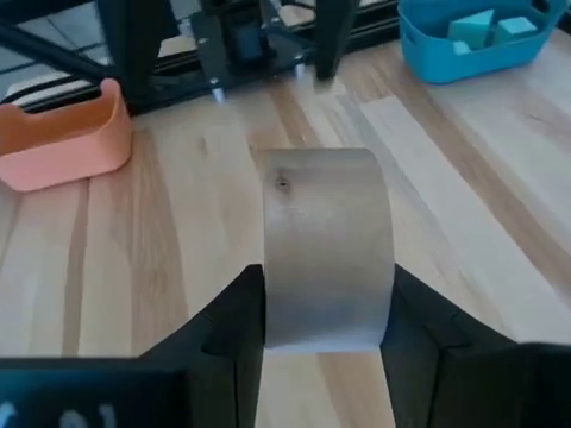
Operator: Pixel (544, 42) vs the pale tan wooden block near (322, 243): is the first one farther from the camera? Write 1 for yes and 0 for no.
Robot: 1
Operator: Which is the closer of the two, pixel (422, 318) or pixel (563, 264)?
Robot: Pixel (422, 318)
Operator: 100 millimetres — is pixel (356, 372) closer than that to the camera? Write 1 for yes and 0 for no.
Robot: 0
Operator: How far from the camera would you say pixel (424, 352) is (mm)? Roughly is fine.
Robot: 68 millimetres
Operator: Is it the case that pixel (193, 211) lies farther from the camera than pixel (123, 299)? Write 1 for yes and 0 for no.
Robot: 1
